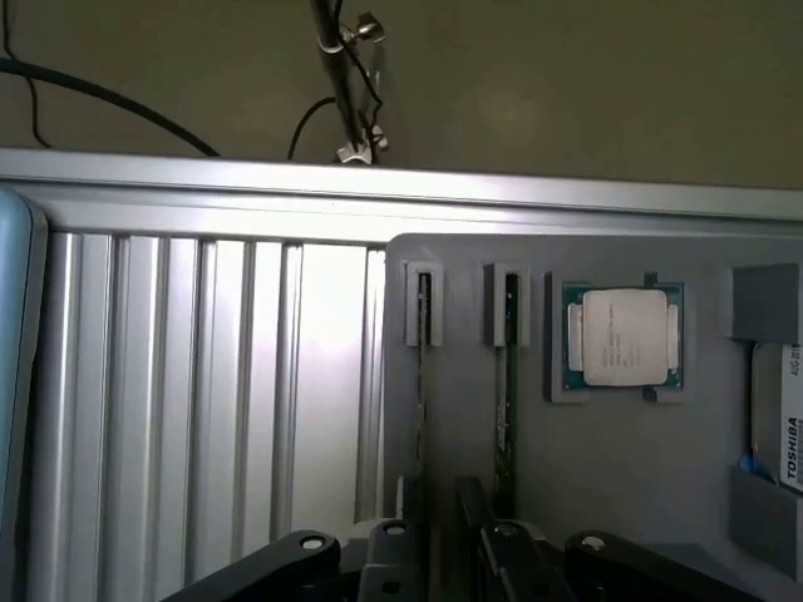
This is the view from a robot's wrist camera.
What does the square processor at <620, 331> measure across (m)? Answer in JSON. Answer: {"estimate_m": 0.052}
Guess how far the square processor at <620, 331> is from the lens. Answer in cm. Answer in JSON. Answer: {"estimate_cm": 21.2}
